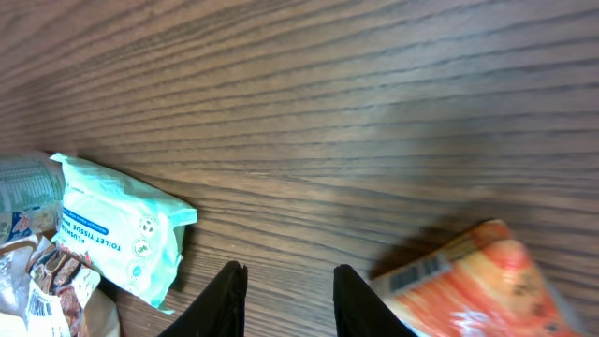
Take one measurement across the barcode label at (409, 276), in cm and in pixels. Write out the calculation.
True span ≈ 2.9 cm
Edge pixels: (389, 287), (445, 259)
Span in pixels = √((445 - 389)² + (287 - 259)²) = 63 px
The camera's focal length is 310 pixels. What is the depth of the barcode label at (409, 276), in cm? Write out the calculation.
Depth = focal length × true span / span in pixels = 310 × 2.9 / 63 = 14.3 cm
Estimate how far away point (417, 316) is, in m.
0.132
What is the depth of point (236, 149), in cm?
18.3
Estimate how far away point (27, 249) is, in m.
0.249
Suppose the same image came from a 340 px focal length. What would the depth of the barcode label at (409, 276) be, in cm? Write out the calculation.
Depth = focal length × true span / span in pixels = 340 × 2.9 / 63 = 15.7 cm
